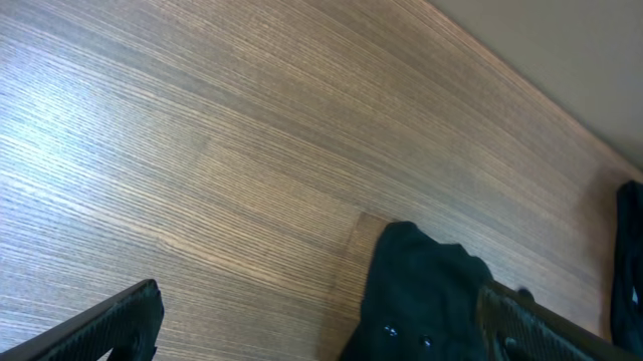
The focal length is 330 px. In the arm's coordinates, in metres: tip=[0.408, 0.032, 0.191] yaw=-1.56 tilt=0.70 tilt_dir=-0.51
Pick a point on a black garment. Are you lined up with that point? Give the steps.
Black garment: at (416, 326)
Spot straight below the gripper: (228, 249)
Error right in the picture ≈ 0.194 m
Error up in the picture ≈ -0.082 m
Picture right, in the arm's axes = (cos(yaw), sin(yaw)) = (cos(-1.56), sin(-1.56)) = (0.011, -1.000)
Picture up, in the arm's axes = (-sin(yaw), cos(yaw)) = (1.000, 0.011)
Move = error right × picture right + error up × picture up = 0.194 × (0.011, -1.000) + (-0.082) × (1.000, 0.011) = (-0.080, -0.195) m
New position = tip + move = (0.408, 0.032) + (-0.080, -0.195) = (0.328, -0.163) m
Distance to move = √((-0.080)² + (-0.195)²) = 0.211 m
Lined up (within 0.02 m)? 0.211 ≥ 0.02, so no
